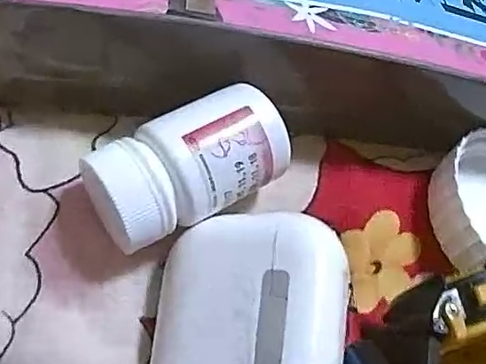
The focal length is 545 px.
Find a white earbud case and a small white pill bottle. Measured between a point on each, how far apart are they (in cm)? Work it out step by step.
White earbud case: at (248, 339), depth: about 10.9 cm
Small white pill bottle: at (186, 164), depth: about 12.0 cm
Offset across the image: about 3.9 cm
Depth offset = 12.0 - 10.9 = 1.1 cm
Straight-line distance = sqrt(offset across the image^2 + depth offset^2) = sqrt(3.9^2 + 1.1^2) = 4.1 cm
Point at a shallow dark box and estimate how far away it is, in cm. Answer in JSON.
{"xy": [34, 47], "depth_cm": 13.1}
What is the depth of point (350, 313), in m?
0.137
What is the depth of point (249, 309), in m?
0.112
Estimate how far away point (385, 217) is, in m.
0.152
